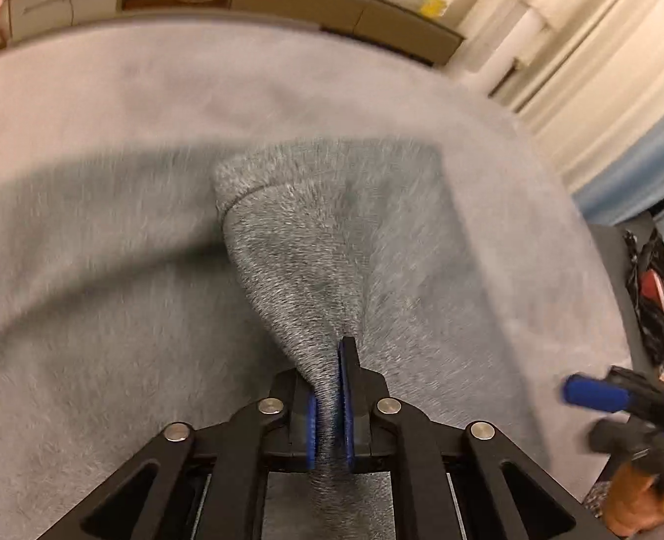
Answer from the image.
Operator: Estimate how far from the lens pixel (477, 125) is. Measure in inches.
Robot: It's roughly 17 inches from the lens.
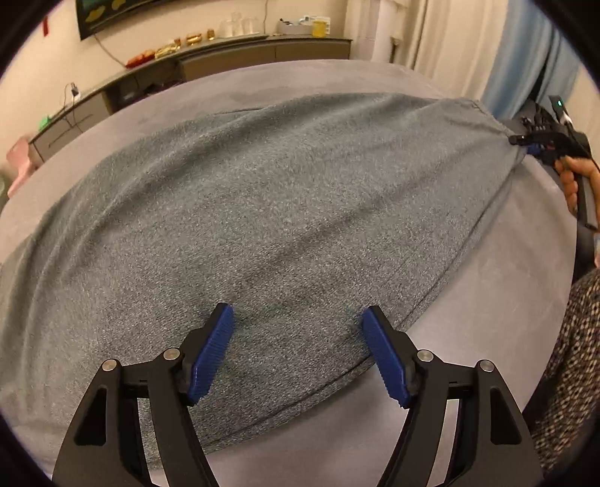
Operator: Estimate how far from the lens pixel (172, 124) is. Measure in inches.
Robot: It's roughly 10 inches from the lens.
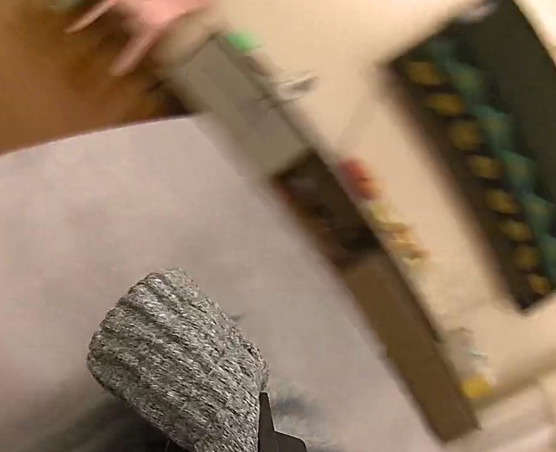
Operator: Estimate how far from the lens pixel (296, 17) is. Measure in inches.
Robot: It's roughly 64 inches from the lens.
